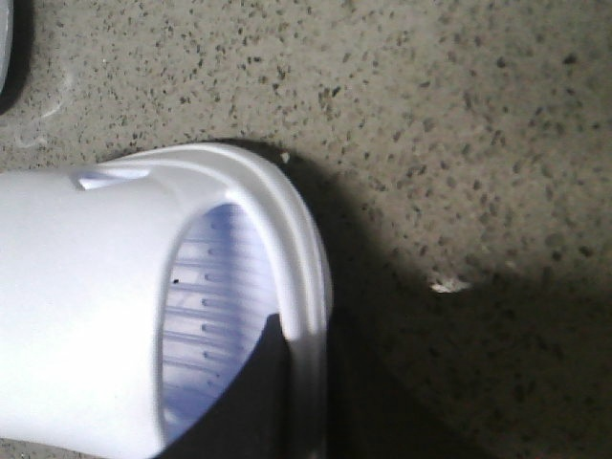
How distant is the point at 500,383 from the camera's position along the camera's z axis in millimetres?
112

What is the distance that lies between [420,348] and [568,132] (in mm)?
63

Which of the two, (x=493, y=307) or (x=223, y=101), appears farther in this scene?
(x=223, y=101)

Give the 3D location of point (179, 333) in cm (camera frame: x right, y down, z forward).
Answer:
(-4.2, 3.7, 15.2)

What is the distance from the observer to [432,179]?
0.395ft

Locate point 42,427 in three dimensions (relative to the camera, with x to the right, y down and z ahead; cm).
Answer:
(-7.8, 6.0, 13.7)

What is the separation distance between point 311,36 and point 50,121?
157 mm

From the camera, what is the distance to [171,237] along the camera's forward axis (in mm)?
124

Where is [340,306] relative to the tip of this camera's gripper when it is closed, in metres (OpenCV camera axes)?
(0.008, -0.006, 0.020)

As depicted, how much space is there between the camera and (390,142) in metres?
0.127

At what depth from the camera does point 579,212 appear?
4.00 inches

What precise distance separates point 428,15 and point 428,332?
8.1 centimetres

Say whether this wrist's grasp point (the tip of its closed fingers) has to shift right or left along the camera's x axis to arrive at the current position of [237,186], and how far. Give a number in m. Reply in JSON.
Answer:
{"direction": "left", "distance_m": 0.019}

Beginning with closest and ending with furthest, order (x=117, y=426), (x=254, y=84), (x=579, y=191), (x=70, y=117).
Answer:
1. (x=579, y=191)
2. (x=117, y=426)
3. (x=254, y=84)
4. (x=70, y=117)

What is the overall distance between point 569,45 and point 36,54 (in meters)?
0.243

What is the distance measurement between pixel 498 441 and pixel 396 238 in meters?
0.054

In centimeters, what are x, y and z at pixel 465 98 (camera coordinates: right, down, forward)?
(3.8, -3.0, 11.5)

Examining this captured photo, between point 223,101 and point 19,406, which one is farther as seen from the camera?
point 223,101

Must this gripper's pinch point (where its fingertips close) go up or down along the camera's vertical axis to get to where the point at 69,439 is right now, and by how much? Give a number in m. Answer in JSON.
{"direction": "down", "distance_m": 0.031}

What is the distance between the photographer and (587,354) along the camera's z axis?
101 millimetres

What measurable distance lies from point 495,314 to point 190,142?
0.119 metres

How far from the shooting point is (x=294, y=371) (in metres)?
0.085

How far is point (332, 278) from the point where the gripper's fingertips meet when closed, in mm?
26

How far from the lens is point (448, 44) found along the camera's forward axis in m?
0.117

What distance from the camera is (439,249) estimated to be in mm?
120

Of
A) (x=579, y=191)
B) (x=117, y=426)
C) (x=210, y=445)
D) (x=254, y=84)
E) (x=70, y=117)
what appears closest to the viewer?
(x=210, y=445)

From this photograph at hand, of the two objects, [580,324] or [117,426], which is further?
[117,426]
